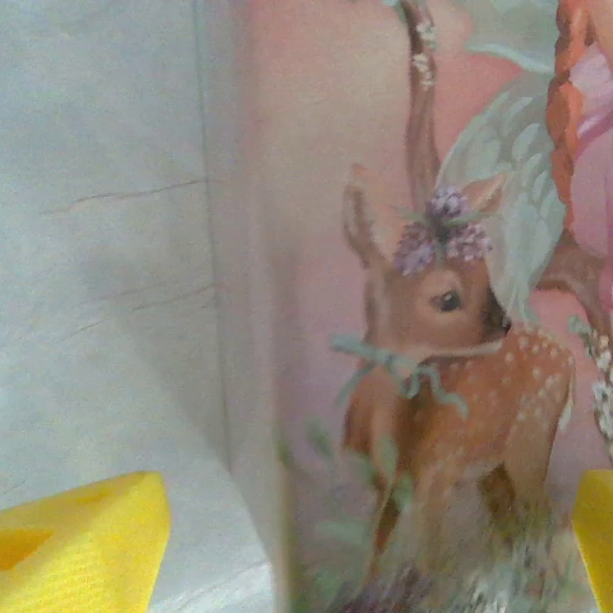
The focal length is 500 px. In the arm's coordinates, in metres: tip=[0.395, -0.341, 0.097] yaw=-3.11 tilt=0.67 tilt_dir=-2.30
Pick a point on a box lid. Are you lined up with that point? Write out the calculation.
Box lid: at (476, 319)
Going straight down, the gripper lands at: (371, 497)
Gap right in the image ≈ 0.013 m
Gap up in the image ≈ 0.034 m
Image right, in the arm's axes = (cos(yaw), sin(yaw)) = (cos(-3.11), sin(-3.11)) = (-1.000, -0.032)
Image up, in the arm's axes = (-sin(yaw), cos(yaw)) = (0.032, -1.000)
Move = gap right * image right + gap up * image up = 0.013 * (-1.000, -0.032) + 0.034 * (0.032, -1.000) = (-0.012, -0.034) m
Target = tip + move = (0.395, -0.341) + (-0.012, -0.034) = (0.383, -0.375) m
Length of the move = sqrt((-0.012)^2 + (-0.034)^2) = 0.036 m
Lined up (within 0.02 m)? 0.036 >= 0.02, so no
